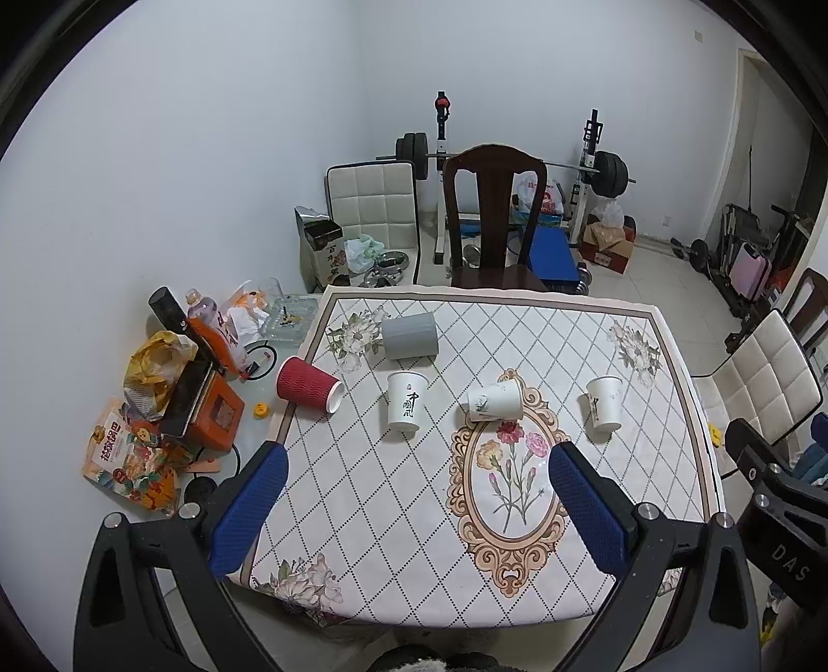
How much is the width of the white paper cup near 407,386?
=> About 5.8 cm
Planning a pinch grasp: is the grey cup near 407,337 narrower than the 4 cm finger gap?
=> No
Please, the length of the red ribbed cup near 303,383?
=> About 12.7 cm
